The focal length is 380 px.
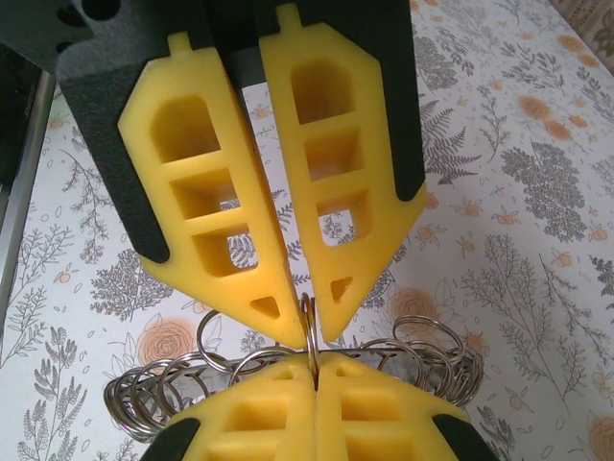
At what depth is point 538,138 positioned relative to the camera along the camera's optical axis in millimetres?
432

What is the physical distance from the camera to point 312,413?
0.213 feet

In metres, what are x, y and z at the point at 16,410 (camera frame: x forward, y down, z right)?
(0.244, 0.118, -0.192)

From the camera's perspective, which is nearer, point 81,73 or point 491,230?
point 81,73

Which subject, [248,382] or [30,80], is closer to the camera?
[248,382]

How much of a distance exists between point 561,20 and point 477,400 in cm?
60.5

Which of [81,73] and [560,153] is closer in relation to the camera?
[81,73]

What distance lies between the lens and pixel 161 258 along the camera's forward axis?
7.9 centimetres

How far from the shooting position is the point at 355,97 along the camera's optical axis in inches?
2.90

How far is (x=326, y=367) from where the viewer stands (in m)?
0.081

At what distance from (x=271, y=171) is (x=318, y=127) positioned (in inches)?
11.70

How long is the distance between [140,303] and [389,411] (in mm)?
262

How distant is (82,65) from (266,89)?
378 millimetres

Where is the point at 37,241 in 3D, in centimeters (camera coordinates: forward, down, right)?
(30.3, 0.9, -22.3)

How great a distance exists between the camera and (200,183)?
3.12 inches

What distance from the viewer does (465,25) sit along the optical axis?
0.538 metres

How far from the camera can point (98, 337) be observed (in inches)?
10.70
